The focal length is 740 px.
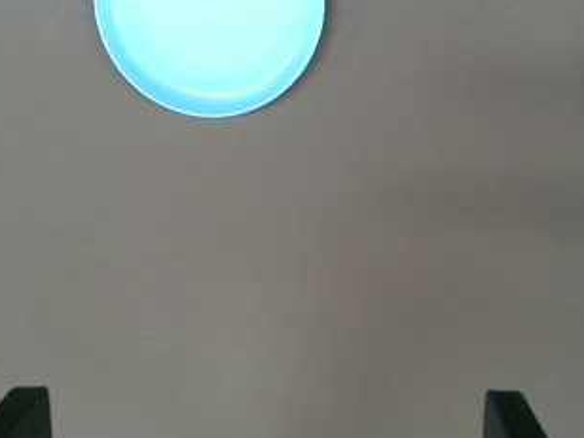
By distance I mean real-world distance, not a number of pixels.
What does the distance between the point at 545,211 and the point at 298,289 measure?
0.225m

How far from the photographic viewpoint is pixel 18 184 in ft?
2.150

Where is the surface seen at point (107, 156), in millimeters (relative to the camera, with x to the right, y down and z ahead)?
(-160, -55, 639)

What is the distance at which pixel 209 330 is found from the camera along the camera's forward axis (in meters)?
0.687

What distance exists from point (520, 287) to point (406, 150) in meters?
0.160

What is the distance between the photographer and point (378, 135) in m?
0.613

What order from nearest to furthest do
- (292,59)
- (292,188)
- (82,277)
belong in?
(292,59), (292,188), (82,277)

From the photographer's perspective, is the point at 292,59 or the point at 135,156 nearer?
the point at 292,59

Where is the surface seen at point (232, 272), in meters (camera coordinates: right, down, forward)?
(-0.053, 0.046, 0.665)

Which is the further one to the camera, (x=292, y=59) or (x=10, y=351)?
(x=10, y=351)

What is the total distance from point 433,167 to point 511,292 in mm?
135

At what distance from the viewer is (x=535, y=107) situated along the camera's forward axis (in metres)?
0.593

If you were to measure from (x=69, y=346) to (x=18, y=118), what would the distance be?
0.716 feet

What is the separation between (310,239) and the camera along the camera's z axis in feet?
2.128

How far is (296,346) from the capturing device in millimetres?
685

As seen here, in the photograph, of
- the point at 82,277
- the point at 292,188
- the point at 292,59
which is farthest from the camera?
the point at 82,277

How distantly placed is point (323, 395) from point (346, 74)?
0.299 m

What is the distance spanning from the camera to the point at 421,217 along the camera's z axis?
2.077ft

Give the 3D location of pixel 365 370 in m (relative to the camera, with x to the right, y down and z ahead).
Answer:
(0.067, 0.138, 0.687)

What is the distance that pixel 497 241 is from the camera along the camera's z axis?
635 mm

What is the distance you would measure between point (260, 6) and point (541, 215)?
294mm

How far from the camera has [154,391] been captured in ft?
2.340
